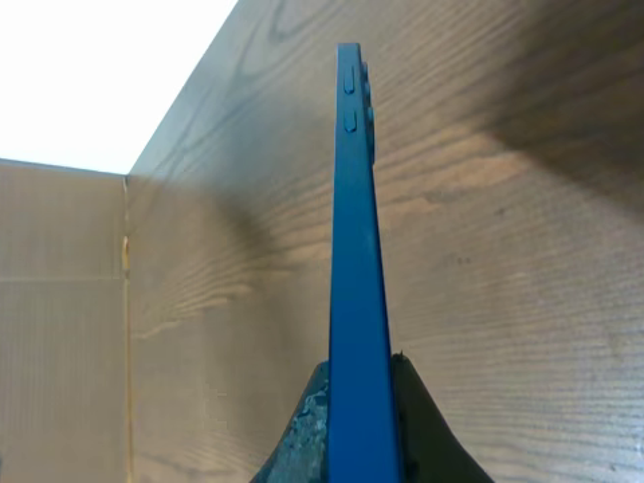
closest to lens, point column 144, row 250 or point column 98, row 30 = Point column 98, row 30
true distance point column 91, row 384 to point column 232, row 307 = 44.6 centimetres
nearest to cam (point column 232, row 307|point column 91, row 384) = Point column 232, row 307
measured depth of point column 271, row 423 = 40.9 centimetres
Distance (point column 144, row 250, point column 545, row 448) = 70.8 centimetres
